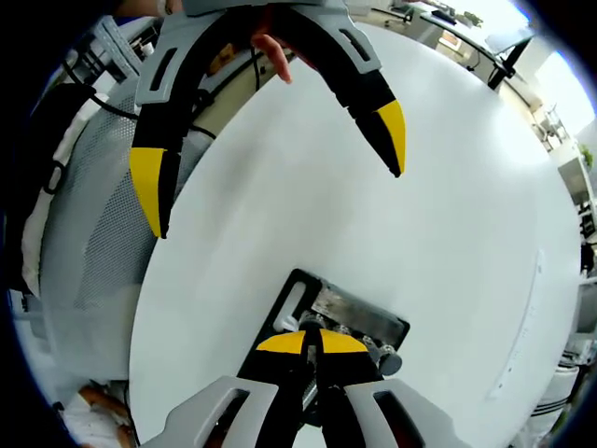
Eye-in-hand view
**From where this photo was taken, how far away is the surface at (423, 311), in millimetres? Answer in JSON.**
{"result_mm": 176}

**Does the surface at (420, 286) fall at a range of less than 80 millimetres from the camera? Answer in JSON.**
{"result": false}

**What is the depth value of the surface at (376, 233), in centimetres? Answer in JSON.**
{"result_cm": 19.2}

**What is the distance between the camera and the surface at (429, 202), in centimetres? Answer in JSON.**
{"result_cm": 19.5}

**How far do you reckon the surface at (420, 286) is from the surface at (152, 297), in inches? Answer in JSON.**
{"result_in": 12.6}

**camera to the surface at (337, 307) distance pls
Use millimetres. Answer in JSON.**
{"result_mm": 143}

